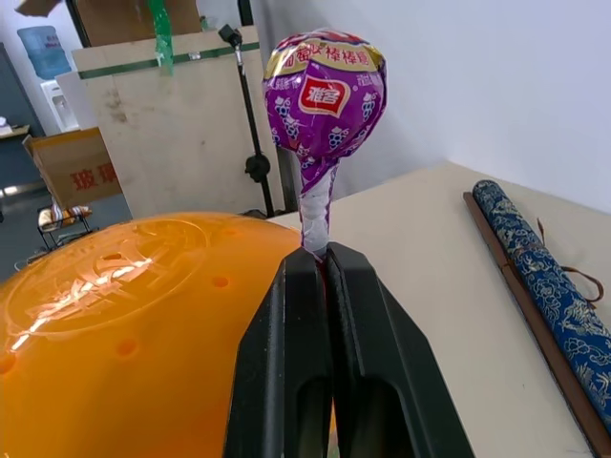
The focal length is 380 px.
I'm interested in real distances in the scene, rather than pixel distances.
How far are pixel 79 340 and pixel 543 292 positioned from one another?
390 millimetres

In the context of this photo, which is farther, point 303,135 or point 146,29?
point 146,29

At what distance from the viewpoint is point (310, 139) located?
86 mm

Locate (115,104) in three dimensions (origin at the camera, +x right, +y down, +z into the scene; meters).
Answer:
(-0.449, -0.302, 0.918)

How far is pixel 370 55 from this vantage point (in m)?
0.09

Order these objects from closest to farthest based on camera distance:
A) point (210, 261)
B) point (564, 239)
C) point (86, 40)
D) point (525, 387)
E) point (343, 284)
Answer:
point (343, 284)
point (210, 261)
point (525, 387)
point (564, 239)
point (86, 40)

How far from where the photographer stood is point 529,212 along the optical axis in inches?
20.81

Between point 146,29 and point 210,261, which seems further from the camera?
point 146,29

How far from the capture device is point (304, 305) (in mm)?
69

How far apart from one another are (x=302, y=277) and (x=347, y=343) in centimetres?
1.8

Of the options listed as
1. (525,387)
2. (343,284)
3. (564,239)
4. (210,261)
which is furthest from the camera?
(564,239)

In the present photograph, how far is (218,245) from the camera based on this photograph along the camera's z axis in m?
0.14

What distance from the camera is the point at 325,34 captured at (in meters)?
0.09

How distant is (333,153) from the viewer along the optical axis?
3.50 inches

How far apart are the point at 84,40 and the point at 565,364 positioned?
3.578 feet

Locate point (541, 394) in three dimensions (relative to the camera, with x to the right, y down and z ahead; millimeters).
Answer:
(195, 135, 296)

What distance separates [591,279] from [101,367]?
465 millimetres

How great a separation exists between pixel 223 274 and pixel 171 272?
17mm

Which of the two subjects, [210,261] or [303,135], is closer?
[303,135]

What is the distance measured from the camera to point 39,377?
0.10m

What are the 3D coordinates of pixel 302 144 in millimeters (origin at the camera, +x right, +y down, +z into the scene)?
(1, -19, 87)

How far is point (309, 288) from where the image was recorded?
0.07m

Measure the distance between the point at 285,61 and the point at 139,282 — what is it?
0.08 meters
